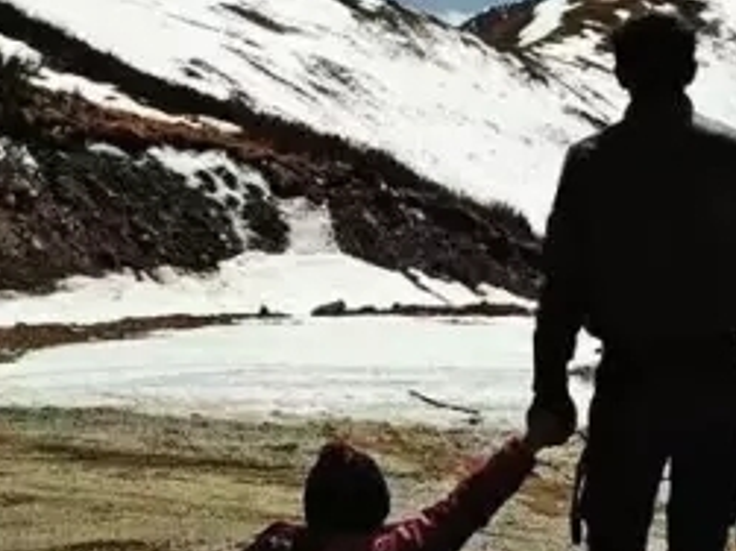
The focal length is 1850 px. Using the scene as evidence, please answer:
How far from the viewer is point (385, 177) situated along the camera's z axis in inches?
1845

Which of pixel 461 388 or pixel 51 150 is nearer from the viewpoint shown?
pixel 461 388

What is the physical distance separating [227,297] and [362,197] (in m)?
8.53

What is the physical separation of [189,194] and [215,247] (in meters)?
1.44

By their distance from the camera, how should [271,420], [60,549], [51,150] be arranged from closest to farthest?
1. [60,549]
2. [271,420]
3. [51,150]

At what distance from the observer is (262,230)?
36011mm

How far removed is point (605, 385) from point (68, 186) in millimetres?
27733

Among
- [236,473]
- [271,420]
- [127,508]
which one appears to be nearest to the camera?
[127,508]

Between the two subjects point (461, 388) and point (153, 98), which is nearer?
point (461, 388)

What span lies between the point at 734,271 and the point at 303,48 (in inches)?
2403

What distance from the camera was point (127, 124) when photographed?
37.3 meters

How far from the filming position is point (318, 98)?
58.2 metres

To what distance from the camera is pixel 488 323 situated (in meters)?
26.8

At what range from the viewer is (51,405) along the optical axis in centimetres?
1667

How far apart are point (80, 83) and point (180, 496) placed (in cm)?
3311

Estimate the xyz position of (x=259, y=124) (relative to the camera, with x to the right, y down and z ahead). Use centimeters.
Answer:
(-280, -391, 4814)

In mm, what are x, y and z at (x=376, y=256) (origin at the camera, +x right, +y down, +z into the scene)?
(183, -392, 38006)

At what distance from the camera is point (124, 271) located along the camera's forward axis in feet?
102

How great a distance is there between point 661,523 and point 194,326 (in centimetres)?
1554

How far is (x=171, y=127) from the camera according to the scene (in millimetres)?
39017

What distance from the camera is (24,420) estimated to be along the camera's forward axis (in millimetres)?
15448

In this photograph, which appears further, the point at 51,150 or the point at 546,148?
the point at 546,148

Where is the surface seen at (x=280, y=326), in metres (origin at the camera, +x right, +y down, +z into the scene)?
(-1.20, 0.70, 25.53)
